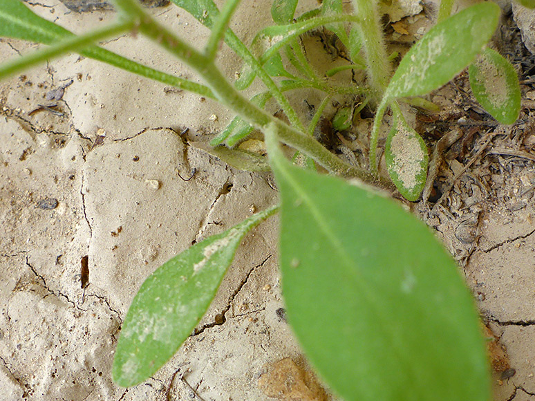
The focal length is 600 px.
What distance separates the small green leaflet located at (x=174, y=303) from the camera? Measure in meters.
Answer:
Depth: 0.096m.
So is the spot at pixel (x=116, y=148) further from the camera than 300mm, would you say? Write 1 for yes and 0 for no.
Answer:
0
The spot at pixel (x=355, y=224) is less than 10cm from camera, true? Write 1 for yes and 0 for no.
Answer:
1
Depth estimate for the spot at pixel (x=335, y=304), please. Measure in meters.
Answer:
Around 0.074m.
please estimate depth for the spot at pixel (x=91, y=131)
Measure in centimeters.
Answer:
Somewhere near 14.4cm.
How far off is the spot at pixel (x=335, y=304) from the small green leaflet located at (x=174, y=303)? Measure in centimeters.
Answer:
Estimated: 3.4cm.
